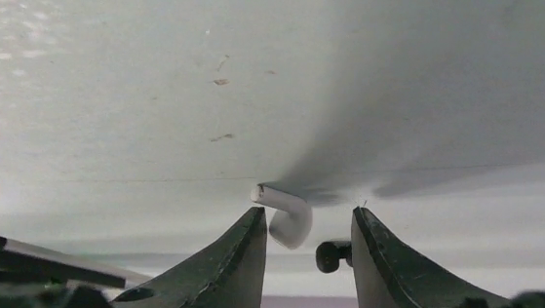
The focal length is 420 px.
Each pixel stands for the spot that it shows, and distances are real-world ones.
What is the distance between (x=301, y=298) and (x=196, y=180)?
0.49 meters

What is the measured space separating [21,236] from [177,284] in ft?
0.74

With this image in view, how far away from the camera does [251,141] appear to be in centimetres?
11.2

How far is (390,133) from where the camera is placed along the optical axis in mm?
101

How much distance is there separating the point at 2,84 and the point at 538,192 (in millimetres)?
152

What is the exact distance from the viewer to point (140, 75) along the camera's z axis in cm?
8.6

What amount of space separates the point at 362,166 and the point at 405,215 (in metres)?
0.06

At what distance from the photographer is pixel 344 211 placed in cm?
16.7

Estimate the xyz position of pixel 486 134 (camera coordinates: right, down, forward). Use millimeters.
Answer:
(52, -5, 97)

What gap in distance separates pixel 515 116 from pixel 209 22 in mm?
67

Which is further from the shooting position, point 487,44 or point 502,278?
point 502,278

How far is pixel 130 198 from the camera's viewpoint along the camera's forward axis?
6.62 inches

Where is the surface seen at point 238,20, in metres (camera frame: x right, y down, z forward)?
(-0.005, -0.021, 0.068)

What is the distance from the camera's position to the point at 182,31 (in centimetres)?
7.2

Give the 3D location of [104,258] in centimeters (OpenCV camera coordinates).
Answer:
(-12.6, 8.0, 32.7)

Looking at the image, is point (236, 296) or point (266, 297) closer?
point (236, 296)

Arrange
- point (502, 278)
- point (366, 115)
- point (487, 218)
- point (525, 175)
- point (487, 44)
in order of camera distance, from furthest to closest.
point (502, 278) → point (487, 218) → point (525, 175) → point (366, 115) → point (487, 44)

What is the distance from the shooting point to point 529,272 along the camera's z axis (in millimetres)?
281

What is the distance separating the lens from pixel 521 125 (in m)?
0.09

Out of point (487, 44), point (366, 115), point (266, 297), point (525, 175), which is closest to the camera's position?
point (487, 44)

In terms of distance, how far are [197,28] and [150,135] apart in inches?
1.91

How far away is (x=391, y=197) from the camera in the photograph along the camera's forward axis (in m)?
0.15

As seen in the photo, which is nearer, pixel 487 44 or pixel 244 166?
pixel 487 44
